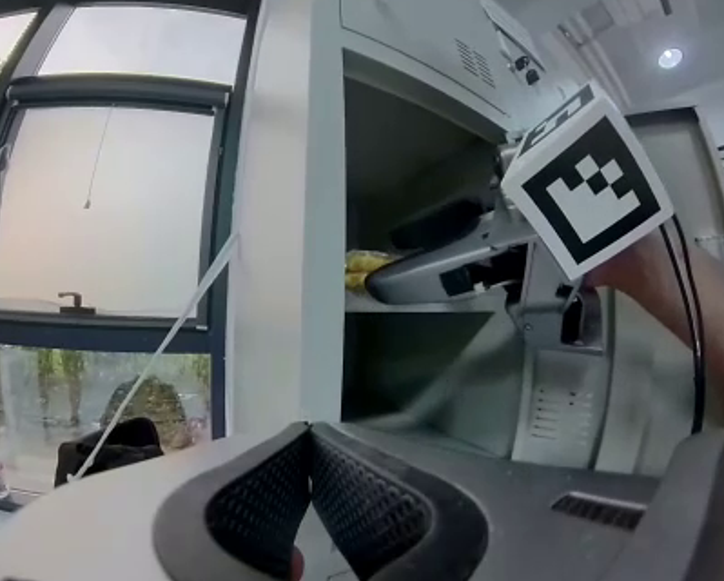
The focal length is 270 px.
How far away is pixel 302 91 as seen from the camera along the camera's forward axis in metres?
0.18

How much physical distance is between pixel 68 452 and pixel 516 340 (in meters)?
0.85

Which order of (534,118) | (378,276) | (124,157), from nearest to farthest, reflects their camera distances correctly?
(378,276) → (534,118) → (124,157)

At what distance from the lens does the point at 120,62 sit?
0.57 m

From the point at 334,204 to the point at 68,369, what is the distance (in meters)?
1.00

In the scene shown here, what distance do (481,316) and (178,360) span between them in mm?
914

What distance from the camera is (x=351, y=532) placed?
0.242 feet

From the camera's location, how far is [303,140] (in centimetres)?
17.2

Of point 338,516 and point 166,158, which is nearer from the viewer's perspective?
point 338,516

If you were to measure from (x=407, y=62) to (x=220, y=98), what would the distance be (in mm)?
860

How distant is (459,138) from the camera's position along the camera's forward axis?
1.194 feet

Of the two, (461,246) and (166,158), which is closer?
(461,246)

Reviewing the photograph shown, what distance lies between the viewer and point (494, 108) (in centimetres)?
31.0

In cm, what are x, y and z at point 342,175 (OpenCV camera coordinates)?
(-1.2, -8.0, 18.2)

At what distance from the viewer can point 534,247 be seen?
0.14m

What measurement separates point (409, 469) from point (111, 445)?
72.4cm

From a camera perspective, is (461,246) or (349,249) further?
(349,249)

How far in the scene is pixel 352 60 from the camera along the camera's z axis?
0.21 metres

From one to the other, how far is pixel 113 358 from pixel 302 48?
92.4 centimetres

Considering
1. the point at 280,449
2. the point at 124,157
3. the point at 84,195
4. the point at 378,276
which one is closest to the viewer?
the point at 280,449

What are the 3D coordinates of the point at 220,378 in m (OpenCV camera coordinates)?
(-0.390, 0.253, 0.680)

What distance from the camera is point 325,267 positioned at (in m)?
0.17

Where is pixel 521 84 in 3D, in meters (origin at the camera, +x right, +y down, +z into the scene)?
(0.284, -0.340, 0.383)
